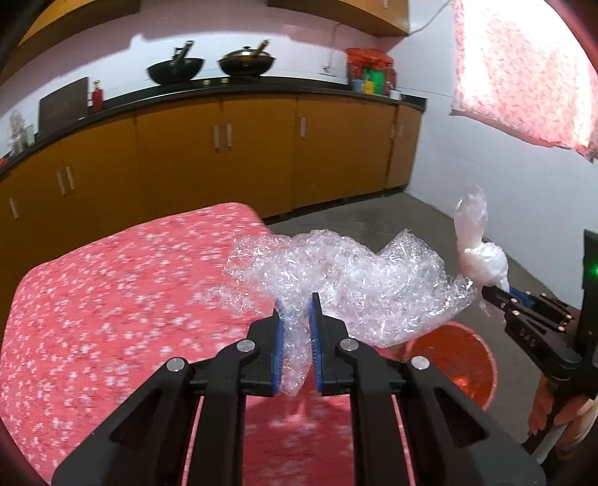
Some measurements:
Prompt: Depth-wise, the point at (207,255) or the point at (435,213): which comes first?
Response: the point at (207,255)

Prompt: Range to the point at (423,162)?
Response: 162.9 cm

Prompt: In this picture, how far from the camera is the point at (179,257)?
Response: 29.7 cm

